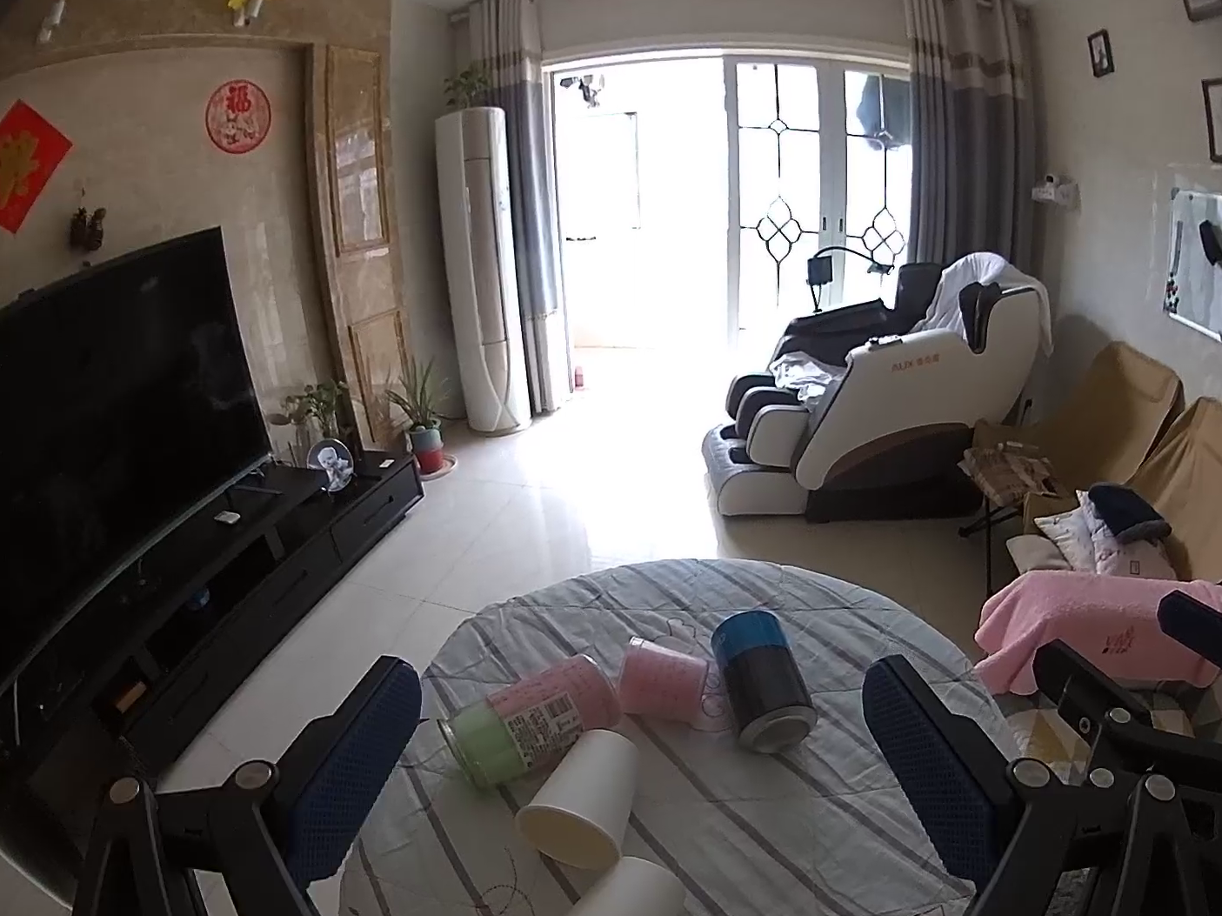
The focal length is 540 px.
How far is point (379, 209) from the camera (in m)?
1.89
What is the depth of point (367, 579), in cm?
170.6
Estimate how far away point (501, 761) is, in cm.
34.2
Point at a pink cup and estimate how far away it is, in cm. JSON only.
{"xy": [661, 680], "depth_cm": 40.2}
